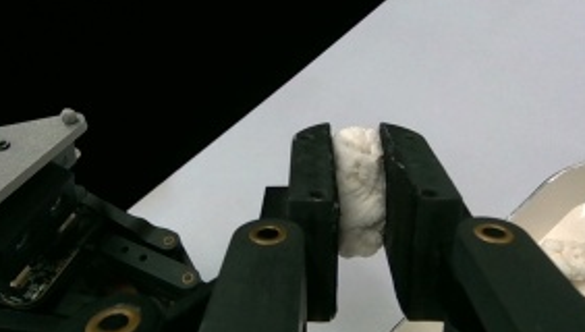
Estimate the distance between the camera and the surface at x=513, y=17. Answer in centimetres. No need to be exact.
=> Its depth is about 33cm.
Please compute the straight-line distance between the surface at x=46, y=121 and the surface at x=262, y=256. Answer in centimetres. No need to be exact.
=> I get 13cm.
Which of the surface at x=575, y=84 or the surface at x=308, y=185 is the shorter distance from the camera?
=> The nearer one is the surface at x=308, y=185.
